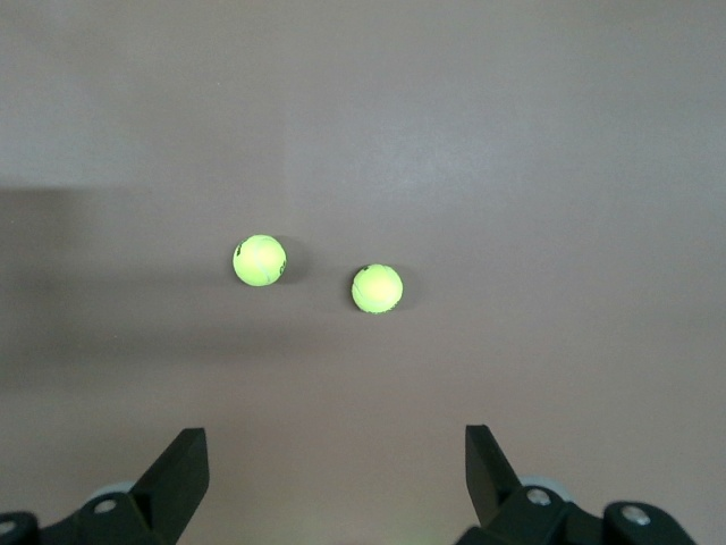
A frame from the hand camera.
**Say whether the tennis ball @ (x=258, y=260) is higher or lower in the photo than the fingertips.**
higher

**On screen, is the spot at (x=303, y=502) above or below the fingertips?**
below

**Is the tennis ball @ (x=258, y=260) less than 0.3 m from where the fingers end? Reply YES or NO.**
NO

